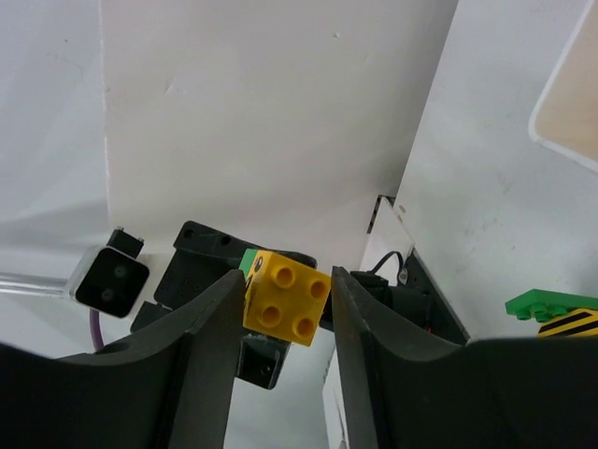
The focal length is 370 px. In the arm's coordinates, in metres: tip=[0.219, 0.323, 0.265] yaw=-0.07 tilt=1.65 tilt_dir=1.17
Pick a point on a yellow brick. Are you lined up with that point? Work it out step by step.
Yellow brick: at (287, 297)
Where the gripper would land, going straight down: (288, 274)
Error right in the image: about -0.005 m
Error up in the image: about -0.007 m
Image right, in the arm's axes = (cos(yaw), sin(yaw)) = (cos(-0.07), sin(-0.07)) = (0.998, -0.070)
Image up, in the arm's axes = (-sin(yaw), cos(yaw)) = (0.070, 0.998)
Move = error right * image right + error up * image up = -0.005 * (0.998, -0.070) + (-0.007) * (0.070, 0.998) = (-0.005, -0.007) m
Target = tip + move = (0.219, 0.323) + (-0.005, -0.007) = (0.214, 0.316) m
Distance to move = sqrt((-0.005)^2 + (-0.007)^2) = 0.009 m
Lined up (within 0.02 m)? 0.009 < 0.02, so yes
